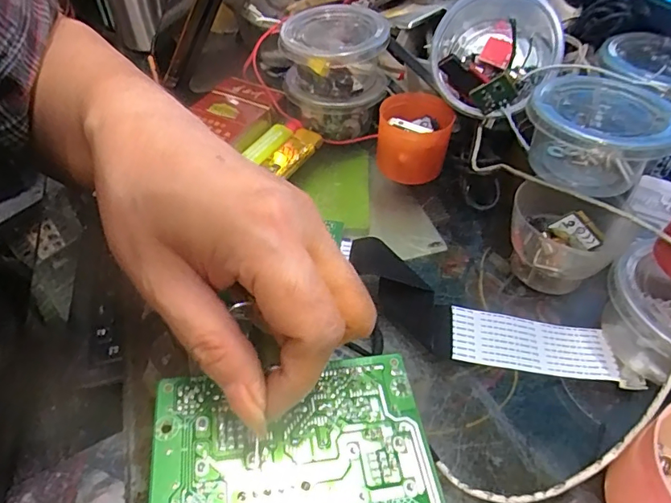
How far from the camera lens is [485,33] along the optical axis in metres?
0.340

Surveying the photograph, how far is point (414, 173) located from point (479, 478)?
0.679 ft

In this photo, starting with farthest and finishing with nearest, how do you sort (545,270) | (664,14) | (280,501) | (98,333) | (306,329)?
(98,333) > (664,14) > (545,270) > (280,501) > (306,329)

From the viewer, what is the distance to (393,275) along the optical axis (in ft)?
0.875

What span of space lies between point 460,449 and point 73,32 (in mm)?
364

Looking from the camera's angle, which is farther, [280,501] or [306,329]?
[280,501]

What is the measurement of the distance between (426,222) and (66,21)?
0.300 m

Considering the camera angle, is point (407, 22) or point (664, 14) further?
point (407, 22)

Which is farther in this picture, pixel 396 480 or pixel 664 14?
pixel 664 14

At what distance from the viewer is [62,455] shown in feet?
1.114

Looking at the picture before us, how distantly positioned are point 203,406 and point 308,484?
0.180 ft

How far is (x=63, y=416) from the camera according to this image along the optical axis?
0.362 meters

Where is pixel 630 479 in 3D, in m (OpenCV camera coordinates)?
(0.120, 0.093, 0.197)

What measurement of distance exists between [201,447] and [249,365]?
0.155 ft

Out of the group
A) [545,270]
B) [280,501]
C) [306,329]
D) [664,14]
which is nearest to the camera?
[306,329]

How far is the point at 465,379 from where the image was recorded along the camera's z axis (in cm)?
25.0

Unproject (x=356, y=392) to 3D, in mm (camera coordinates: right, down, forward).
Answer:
(10, 64, 220)

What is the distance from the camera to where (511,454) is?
0.737 feet

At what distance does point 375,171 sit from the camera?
1.291ft

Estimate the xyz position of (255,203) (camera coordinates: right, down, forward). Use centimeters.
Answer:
(-2.8, -1.7, 17.2)

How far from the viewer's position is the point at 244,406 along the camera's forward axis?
18.0 centimetres

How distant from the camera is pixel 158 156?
0.613ft

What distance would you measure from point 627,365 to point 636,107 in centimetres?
14.5
